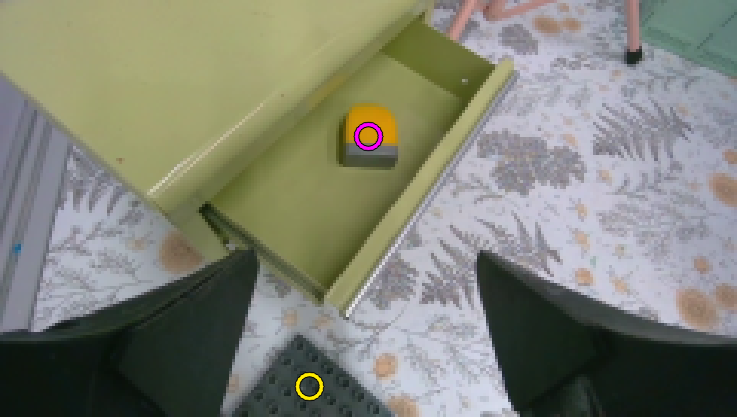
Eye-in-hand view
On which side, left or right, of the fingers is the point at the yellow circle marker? Left.
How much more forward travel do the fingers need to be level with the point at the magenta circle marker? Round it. 16 cm.
